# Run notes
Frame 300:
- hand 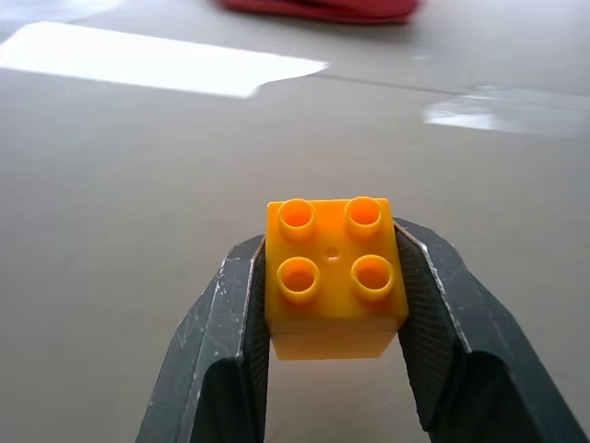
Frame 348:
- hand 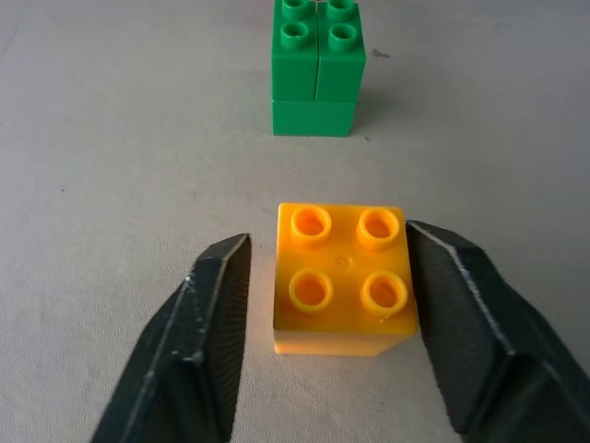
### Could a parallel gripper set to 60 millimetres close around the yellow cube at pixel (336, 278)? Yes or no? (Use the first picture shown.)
Yes.

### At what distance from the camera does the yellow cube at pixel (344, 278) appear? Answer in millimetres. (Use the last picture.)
I'd estimate 86 millimetres.

